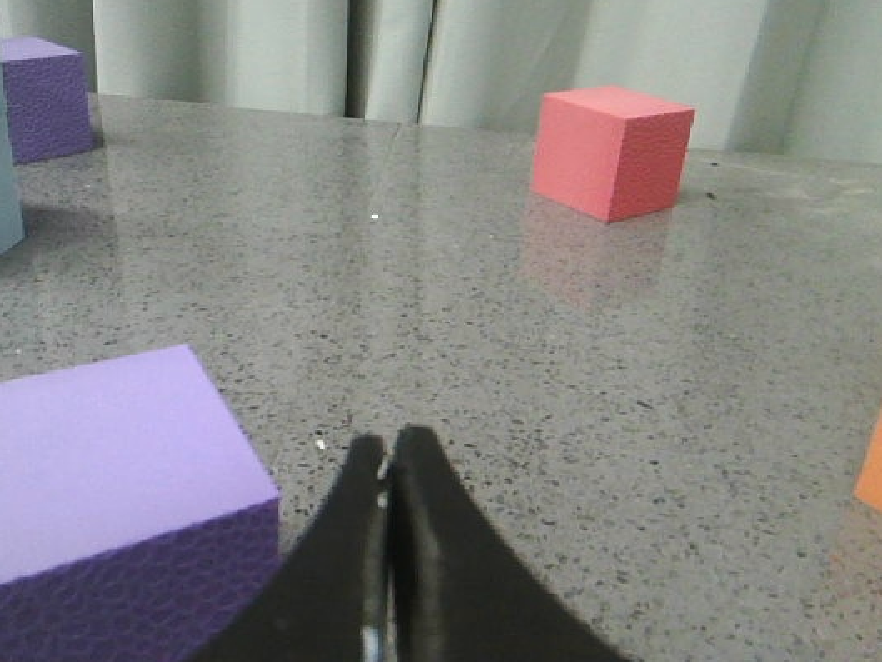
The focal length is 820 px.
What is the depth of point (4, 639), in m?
0.13
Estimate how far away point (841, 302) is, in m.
0.38
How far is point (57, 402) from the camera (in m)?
0.17
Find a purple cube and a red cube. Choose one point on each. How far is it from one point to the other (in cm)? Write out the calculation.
Purple cube: pixel (90, 506), depth ≈ 14.6 cm
Red cube: pixel (609, 154), depth ≈ 44.7 cm
Difference across the image ≈ 20.1 cm
Depth difference = 44.7 - 14.6 = 30.1 cm
Distance = √(difference across the image² + depth difference²) = √(20.1² + 30.1²) = 36.2 cm
